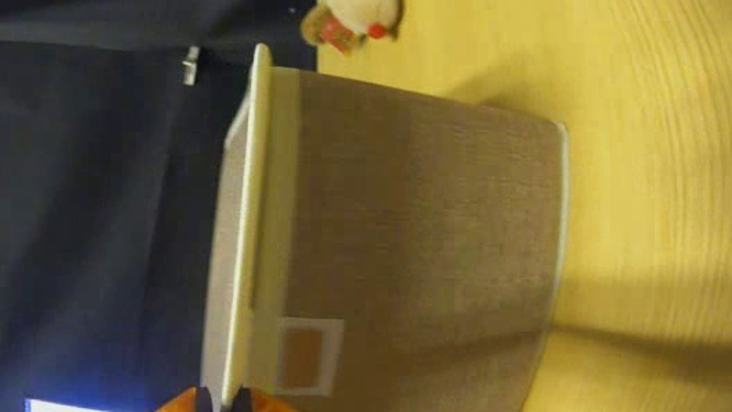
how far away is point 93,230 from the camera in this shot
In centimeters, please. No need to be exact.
Approx. 93 centimeters
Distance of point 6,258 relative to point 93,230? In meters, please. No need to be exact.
Approx. 0.27 meters
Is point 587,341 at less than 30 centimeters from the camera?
Yep
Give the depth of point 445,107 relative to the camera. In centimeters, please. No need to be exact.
Approx. 20 centimeters
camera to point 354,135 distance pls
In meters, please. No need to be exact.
Approx. 0.18 meters
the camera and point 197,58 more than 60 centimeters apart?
Yep
